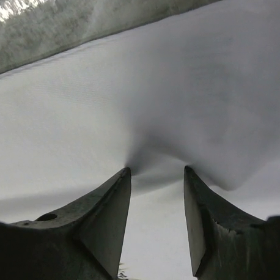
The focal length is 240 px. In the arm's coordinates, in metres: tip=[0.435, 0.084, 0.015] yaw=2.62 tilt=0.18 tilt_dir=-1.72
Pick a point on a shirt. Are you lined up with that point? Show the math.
Shirt: pixel (221, 78)
Spot straight below the gripper: (156, 172)
Error right in the image ≈ 0.031 m
Error up in the image ≈ 0.064 m
Image right, in the arm's axes = (cos(yaw), sin(yaw)) = (cos(2.62), sin(2.62)) = (-0.867, 0.498)
Image up, in the arm's axes = (-sin(yaw), cos(yaw)) = (-0.498, -0.867)
Move = error right × image right + error up × image up = 0.031 × (-0.867, 0.498) + 0.064 × (-0.498, -0.867) = (-0.059, -0.040) m
Target = tip + move = (0.435, 0.084) + (-0.059, -0.040) = (0.376, 0.044) m
Length of the move = √((-0.059)² + (-0.040)²) = 0.071 m
Lined up (within 0.02 m)? 0.071 ≥ 0.02, so no
